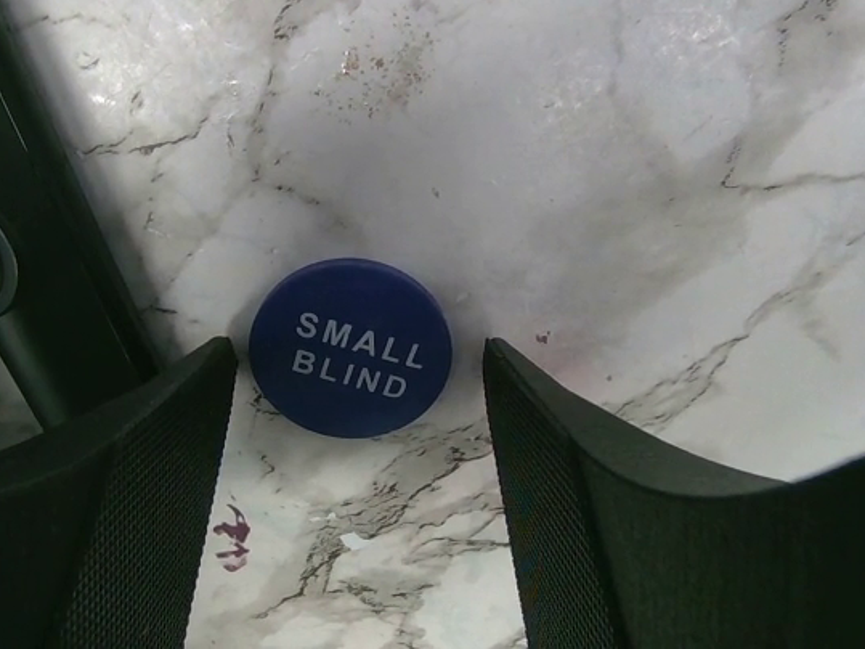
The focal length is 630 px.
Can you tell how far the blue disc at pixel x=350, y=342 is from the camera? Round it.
Looks like 15cm.
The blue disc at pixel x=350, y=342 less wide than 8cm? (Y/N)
Y
